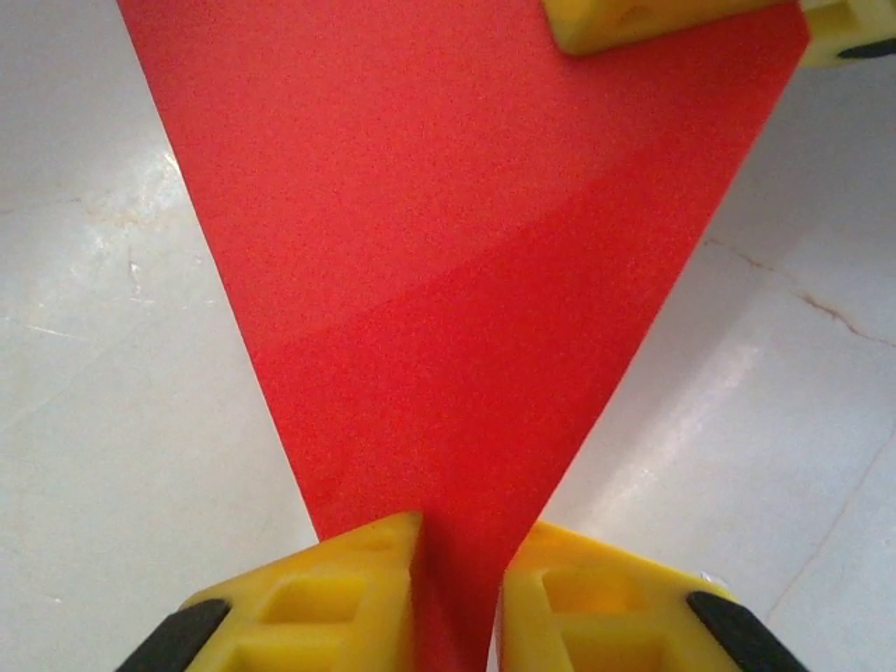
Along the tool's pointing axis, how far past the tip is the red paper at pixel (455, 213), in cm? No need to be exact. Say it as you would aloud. three centimetres
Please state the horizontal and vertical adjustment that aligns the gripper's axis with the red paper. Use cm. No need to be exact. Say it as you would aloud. zero centimetres left / five centimetres up
